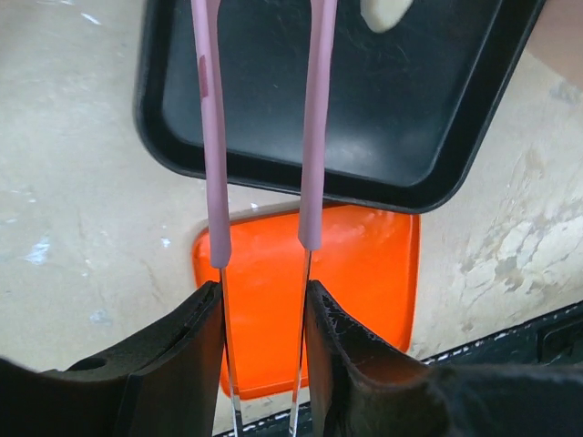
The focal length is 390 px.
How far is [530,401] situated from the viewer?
0.103 ft

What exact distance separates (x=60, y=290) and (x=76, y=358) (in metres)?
0.068

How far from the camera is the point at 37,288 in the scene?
284 mm

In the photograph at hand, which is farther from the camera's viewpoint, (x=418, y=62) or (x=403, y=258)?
(x=403, y=258)

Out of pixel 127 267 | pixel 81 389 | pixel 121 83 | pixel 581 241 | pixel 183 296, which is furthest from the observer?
pixel 581 241

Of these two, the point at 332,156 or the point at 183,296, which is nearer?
the point at 332,156

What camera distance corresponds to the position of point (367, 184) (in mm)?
306

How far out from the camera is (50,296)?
28.9 centimetres

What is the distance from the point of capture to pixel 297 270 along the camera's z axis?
1.073ft

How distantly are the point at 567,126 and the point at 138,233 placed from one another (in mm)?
361

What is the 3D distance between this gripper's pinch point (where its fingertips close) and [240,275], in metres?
0.173

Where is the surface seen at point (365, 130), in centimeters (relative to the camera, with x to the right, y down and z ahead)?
(5.5, -6.5, 29.2)

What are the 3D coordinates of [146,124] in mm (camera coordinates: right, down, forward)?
(-87, -56, 232)

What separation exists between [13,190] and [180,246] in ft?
0.377

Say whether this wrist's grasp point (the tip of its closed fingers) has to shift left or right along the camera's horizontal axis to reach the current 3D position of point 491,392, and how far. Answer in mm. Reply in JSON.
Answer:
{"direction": "right", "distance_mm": 26}

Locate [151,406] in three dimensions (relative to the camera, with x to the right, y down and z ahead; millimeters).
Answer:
(-22, 30, 61)

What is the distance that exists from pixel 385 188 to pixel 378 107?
0.063 meters

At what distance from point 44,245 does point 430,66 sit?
0.303 m

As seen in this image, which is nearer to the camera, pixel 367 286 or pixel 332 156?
pixel 332 156

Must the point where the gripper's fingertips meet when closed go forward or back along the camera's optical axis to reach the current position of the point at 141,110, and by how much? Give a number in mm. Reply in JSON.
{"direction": "forward", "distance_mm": 79}

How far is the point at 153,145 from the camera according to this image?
237mm

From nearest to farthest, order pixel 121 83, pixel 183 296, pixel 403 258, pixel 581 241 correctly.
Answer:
1. pixel 121 83
2. pixel 183 296
3. pixel 403 258
4. pixel 581 241

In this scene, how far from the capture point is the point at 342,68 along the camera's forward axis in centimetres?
26.9

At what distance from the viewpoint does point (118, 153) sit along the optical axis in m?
0.258

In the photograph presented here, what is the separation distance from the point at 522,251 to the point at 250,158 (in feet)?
0.941

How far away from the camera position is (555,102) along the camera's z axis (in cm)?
32.1

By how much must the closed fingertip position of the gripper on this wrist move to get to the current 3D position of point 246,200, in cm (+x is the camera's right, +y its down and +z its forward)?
(-2.4, -4.0, 14.6)
